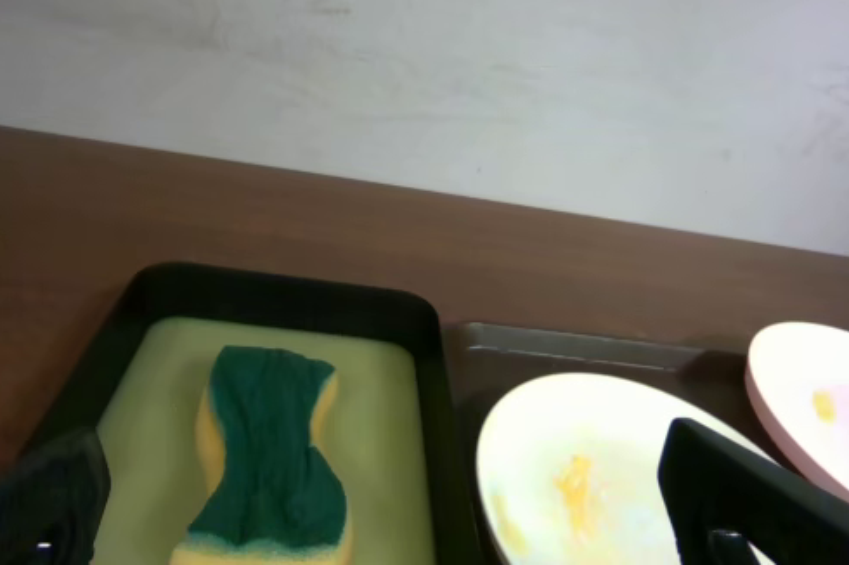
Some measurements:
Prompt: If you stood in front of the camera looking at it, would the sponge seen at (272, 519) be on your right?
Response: Yes.

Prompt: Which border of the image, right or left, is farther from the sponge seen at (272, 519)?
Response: Right.

